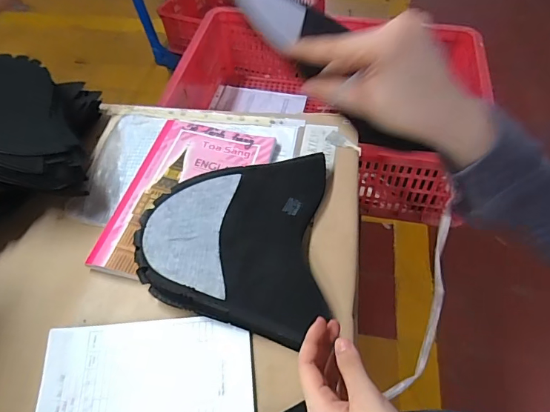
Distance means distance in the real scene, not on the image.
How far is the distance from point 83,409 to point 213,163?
0.322m

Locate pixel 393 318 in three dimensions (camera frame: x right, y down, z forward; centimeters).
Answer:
(33.1, 31.5, 117.3)

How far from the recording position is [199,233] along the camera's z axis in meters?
0.479

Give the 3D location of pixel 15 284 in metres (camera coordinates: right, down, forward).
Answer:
(-0.299, 0.090, 0.483)

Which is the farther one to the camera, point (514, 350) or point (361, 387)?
point (514, 350)

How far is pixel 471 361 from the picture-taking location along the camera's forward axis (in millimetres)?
1236

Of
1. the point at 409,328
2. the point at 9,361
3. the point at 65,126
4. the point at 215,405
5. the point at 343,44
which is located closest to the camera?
the point at 343,44

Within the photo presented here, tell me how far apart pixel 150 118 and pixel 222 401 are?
0.427 meters

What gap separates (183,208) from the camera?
0.499 meters

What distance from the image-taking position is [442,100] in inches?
12.11

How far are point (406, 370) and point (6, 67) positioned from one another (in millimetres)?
1108

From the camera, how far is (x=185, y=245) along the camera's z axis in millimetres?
469

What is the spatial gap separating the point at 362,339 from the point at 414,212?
0.496 m

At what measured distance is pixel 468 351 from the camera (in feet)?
4.087

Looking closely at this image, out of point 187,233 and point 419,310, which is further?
point 419,310

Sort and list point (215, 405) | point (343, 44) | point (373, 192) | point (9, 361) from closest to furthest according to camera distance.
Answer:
1. point (343, 44)
2. point (215, 405)
3. point (9, 361)
4. point (373, 192)

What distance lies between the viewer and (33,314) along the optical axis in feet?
1.532

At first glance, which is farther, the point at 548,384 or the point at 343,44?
the point at 548,384

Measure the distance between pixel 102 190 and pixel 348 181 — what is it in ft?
1.085

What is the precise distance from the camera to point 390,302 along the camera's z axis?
118.9 centimetres

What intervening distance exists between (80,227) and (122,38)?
1774mm

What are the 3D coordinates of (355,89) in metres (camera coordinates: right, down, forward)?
(0.059, -0.086, 0.309)

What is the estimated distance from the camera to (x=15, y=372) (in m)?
0.437
